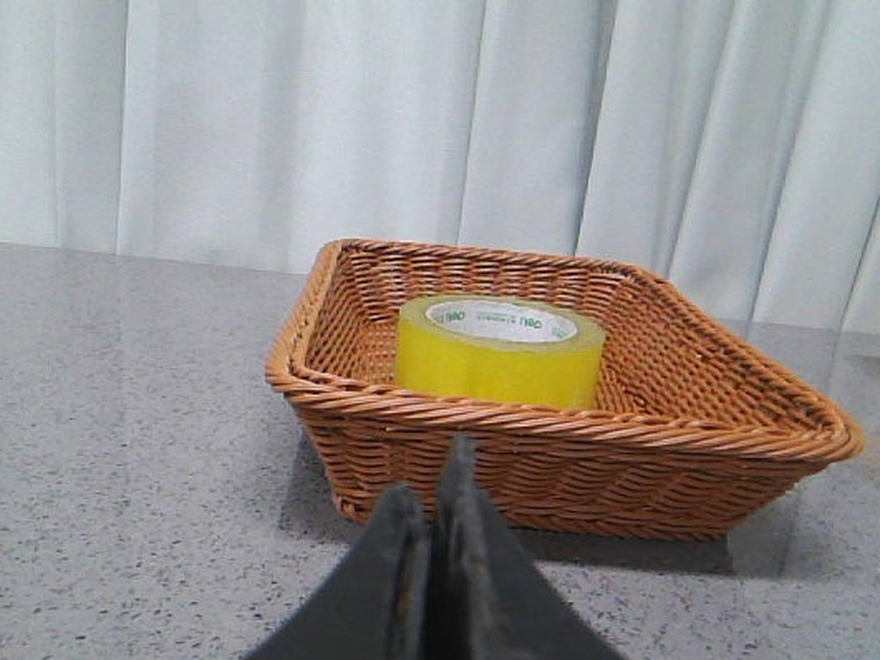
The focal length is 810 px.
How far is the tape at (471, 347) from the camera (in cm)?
41.3
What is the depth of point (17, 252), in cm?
73.8
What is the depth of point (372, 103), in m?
0.738
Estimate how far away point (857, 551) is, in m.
0.371
